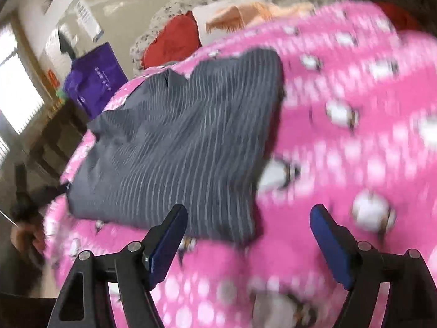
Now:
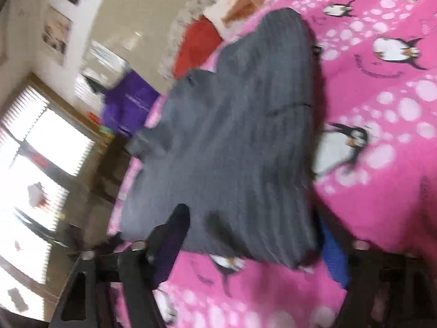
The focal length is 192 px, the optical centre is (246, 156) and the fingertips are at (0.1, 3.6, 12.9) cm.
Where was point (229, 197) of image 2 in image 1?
[192, 195]
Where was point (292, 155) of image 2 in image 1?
[245, 174]
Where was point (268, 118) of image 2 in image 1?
[232, 143]
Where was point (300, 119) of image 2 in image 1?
[255, 150]
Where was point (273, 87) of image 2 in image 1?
[240, 117]
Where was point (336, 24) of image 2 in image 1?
[305, 75]
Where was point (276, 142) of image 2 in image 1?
[236, 163]
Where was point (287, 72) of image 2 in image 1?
[254, 109]
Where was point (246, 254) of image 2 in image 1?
[204, 237]
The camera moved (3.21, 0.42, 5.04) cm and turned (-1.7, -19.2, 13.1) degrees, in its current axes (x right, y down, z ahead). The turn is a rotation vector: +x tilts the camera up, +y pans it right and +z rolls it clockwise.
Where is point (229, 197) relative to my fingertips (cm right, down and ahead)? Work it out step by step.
Match in image 1: (192, 195)
Lens distortion: small
Without the rotation = (192, 195) rotated by (1.7, 19.2, -13.1) degrees = (266, 192)
Parallax in x = 266 - 229 = 37 px
Pixels from centre = 266 - 246 = 20 px
Depth = (focal length * move right - pixels from centre * move ahead) / parallax = (192 * 3.21 - 20 * 5.04) / 37 = (616.32 - 100.8) / 37 = 515.52 / 37 = 13.9 cm
Right of the camera = (x - centre x) * depth / focal length = (229 - 246) * 13.9 / 192 = -1.2 cm
Down from the camera = (y - centre y) * depth / focal length = (197 - 156) * 13.9 / 192 = 3.0 cm
From the fingertips = (right, down, depth) - fingertips = (-1.2, 3.0, 13.9) - (0.1, 3.6, 12.9) = (-1.3, -0.6, 1.0) cm
Between the fingers? maybe
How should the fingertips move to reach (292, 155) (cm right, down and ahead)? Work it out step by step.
Match in image 1: (245, 174)
Lens distortion: small
Without the rotation = (245, 174) rotated by (1.7, 19.2, -13.1) degrees = (315, 161)
Parallax in x = 315 - 292 = 23 px
Pixels from centre = 315 - 246 = 69 px
Depth = (focal length * move right - pixels from centre * move ahead) / parallax = (192 * 3.21 - 69 * 5.04) / 23 = (616.32 - 347.76) / 23 = 268.56 / 23 = 11.7 cm
Right of the camera = (x - centre x) * depth / focal length = (292 - 246) * 11.7 / 192 = 2.8 cm
Down from the camera = (y - centre y) * depth / focal length = (155 - 156) * 11.7 / 192 = -0.1 cm
From the fingertips = (right, down, depth) - fingertips = (2.8, -0.1, 11.7) - (0.1, 3.6, 12.9) = (2.7, -3.7, -1.2) cm
Between the fingers? no
